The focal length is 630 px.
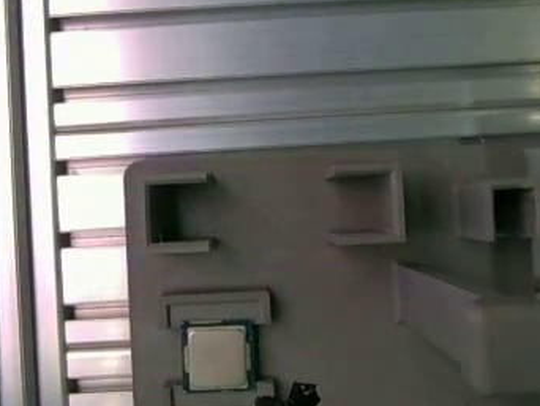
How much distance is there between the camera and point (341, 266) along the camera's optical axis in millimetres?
342

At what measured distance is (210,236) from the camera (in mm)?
340

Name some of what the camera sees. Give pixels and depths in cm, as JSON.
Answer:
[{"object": "tray", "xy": [340, 297], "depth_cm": 34.2}]

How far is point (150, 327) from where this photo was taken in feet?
1.106

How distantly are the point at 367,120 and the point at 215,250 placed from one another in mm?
110

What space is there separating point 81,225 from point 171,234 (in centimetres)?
5.3

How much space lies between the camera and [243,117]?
1.138ft

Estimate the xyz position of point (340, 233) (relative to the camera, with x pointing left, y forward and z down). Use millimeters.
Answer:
(-36, 323, 15)

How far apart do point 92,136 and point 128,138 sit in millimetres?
20

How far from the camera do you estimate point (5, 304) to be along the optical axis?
34.1 cm

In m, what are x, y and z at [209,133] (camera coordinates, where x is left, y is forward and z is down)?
(0.034, 0.346, -0.039)

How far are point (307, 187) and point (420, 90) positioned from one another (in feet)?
0.275

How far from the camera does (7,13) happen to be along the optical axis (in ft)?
1.113

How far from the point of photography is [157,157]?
1.138ft

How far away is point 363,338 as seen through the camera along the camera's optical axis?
342 mm
